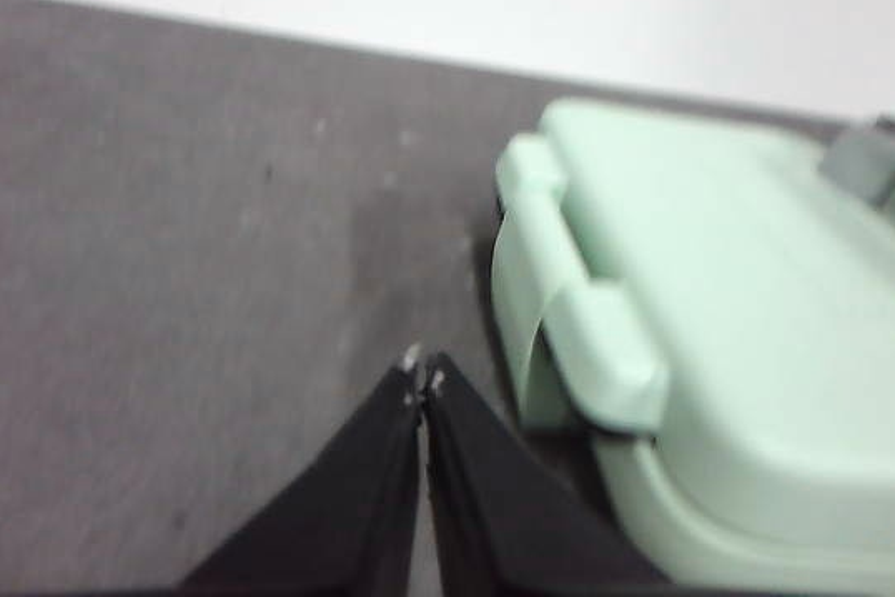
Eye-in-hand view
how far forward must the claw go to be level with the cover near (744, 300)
Around 13.2 cm forward.

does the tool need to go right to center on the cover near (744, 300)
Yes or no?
Yes

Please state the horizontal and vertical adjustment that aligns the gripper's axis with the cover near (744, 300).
Move 11.2 cm right and 5.6 cm down.

